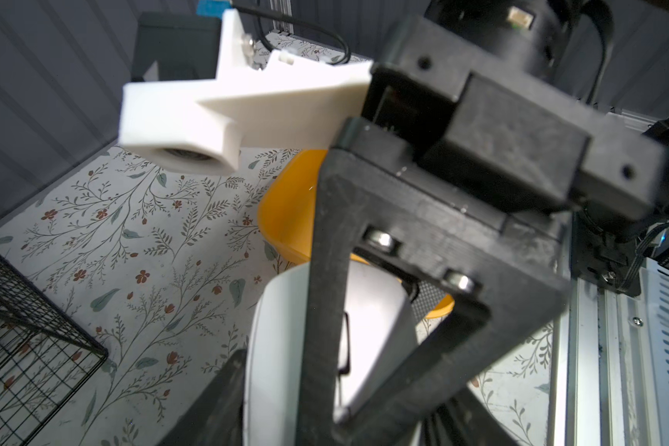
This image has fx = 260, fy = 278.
Question: Tell me the along-axis distance from the gripper's tips to the black rack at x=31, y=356. I need it in m.
Answer: 0.123

Question: how far left or right do the fingers have to go to be in line with the black rack
I need it in m.
Answer: left 0.328

